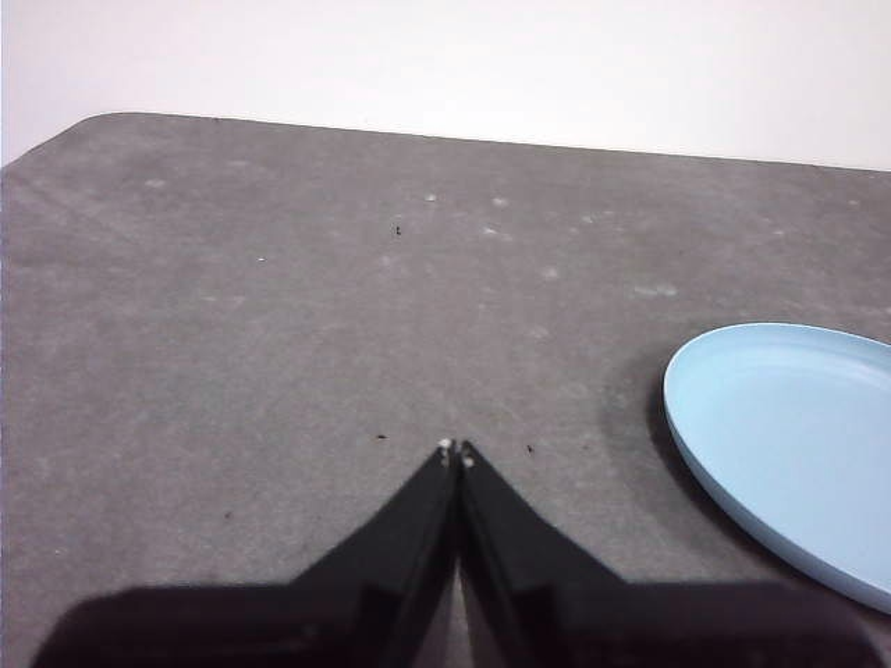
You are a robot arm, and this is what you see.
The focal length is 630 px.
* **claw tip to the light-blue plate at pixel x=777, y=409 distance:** 28.2 centimetres.
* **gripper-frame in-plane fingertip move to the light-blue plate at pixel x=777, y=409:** 17.8 centimetres right, 9.0 centimetres down.
